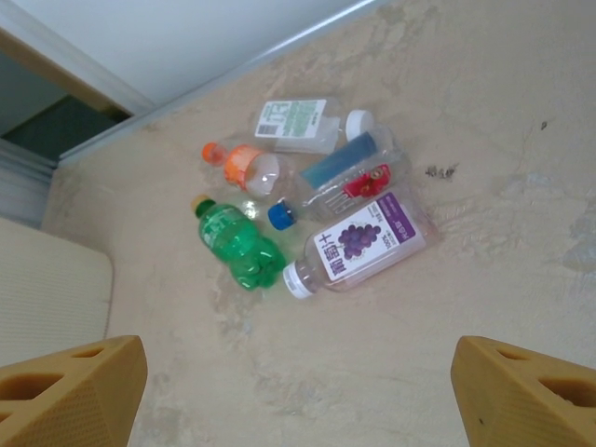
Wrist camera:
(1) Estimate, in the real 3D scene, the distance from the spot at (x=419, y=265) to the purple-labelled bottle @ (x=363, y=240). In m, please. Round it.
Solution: 0.06 m.
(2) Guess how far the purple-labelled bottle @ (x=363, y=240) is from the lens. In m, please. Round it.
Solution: 0.36 m.
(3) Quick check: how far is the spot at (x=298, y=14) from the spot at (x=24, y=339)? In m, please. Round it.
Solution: 0.62 m.
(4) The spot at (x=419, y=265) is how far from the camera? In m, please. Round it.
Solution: 0.36 m.
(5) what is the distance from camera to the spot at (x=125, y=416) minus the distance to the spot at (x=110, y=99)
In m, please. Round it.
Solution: -0.69 m.
